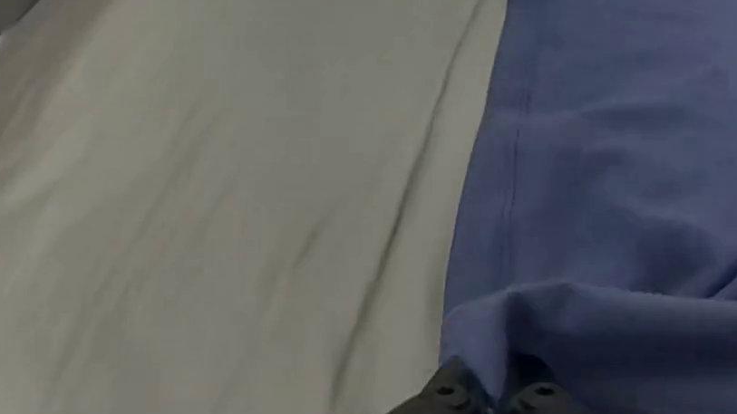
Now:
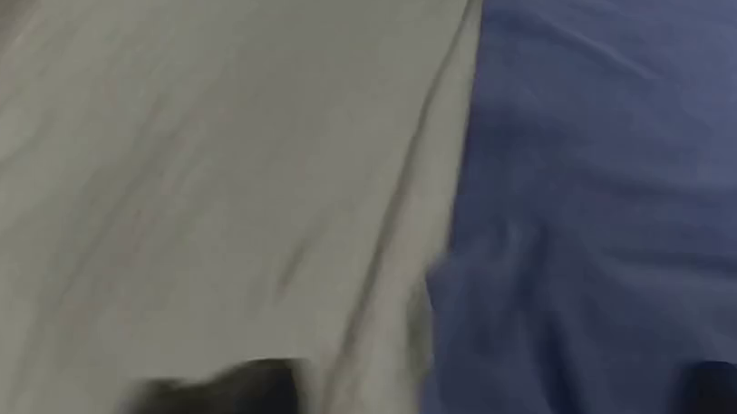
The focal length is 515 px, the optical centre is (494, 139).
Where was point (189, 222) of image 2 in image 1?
[216, 208]
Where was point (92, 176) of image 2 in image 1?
[133, 179]
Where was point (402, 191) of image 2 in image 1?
[424, 155]
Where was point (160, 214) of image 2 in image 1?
[192, 204]
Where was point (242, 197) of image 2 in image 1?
[267, 179]
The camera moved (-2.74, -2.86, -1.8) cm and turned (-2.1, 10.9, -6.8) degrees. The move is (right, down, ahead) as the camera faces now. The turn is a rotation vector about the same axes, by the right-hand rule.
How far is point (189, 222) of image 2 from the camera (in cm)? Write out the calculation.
Match in image 1: (216, 208)
Lens distortion: too large to triangulate
Depth by eye ~ 19.0 cm
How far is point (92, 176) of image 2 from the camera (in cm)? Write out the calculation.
Match in image 1: (133, 179)
Lens distortion: too large to triangulate
Depth by eye ~ 19.6 cm
